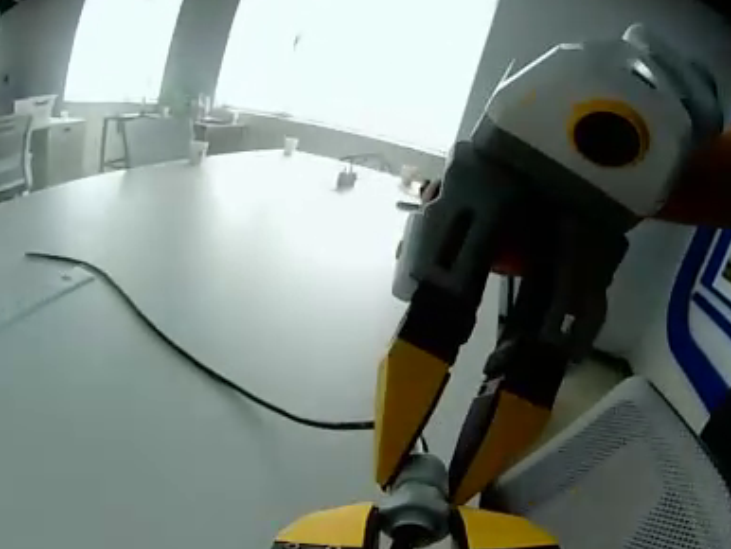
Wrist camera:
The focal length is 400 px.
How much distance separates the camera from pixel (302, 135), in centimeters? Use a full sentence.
From the viewpoint of this photo, pixel (302, 135) is 263.5 centimeters away.
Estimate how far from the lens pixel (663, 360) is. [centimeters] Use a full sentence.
Along the camera's viewing axis, pixel (663, 360) is 167.3 centimeters out.
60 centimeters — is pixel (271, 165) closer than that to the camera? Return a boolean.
False
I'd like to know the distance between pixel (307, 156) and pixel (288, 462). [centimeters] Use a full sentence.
From pixel (307, 156) to pixel (288, 462) it is 185.6 centimeters.
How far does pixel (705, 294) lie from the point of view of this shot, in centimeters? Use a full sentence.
The depth of pixel (705, 294) is 142.0 centimeters.
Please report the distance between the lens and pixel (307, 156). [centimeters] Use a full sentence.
The depth of pixel (307, 156) is 198.1 centimeters.
